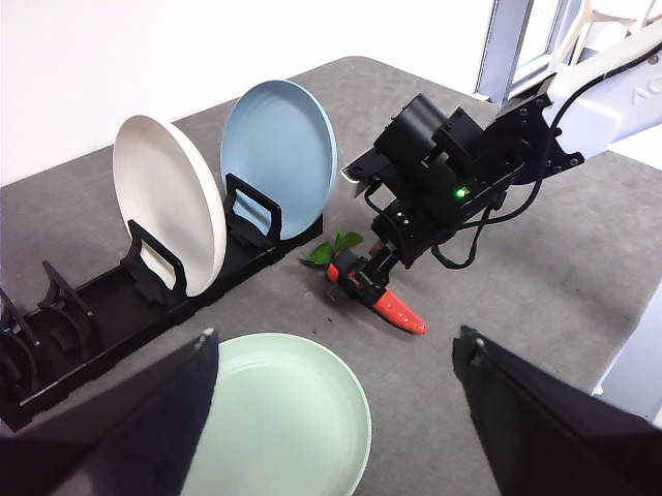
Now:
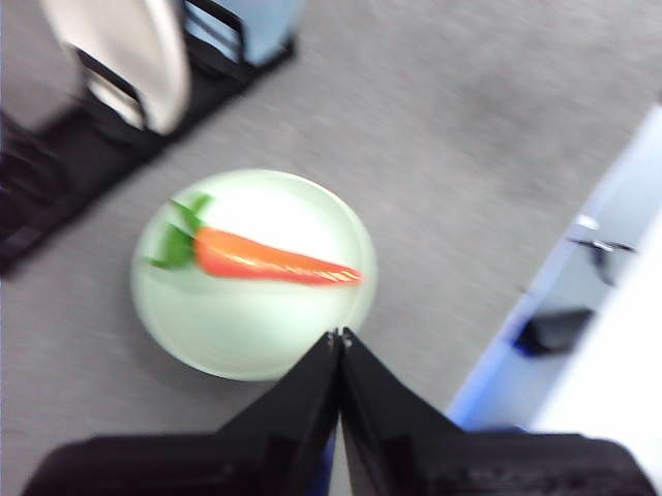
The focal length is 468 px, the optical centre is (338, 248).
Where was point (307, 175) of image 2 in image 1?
[323, 340]
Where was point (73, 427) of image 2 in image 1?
out of view
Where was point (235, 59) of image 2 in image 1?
[267, 234]
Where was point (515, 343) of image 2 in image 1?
out of view
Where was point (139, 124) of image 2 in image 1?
[174, 287]
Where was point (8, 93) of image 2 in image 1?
[65, 253]
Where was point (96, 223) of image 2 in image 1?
[120, 379]
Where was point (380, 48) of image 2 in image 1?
hidden
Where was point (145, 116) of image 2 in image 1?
[182, 281]
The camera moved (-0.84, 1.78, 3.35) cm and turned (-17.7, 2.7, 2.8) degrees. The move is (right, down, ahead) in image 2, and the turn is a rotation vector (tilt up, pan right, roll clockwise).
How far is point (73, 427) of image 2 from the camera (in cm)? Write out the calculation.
Same point in image 1: out of view, so can't triangulate
Depth ≈ 36.4 cm
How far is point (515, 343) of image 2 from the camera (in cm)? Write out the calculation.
Same point in image 1: out of view, so can't triangulate
Depth ≈ 40.4 cm
